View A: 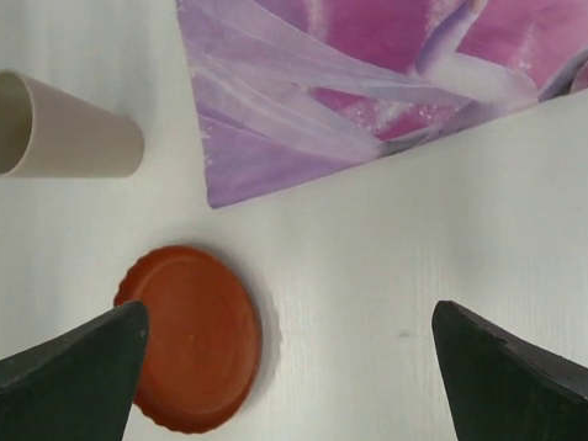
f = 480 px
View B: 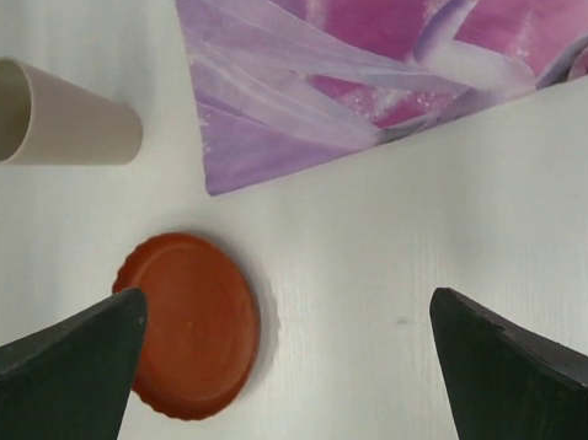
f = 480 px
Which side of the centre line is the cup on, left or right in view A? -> left
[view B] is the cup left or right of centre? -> left
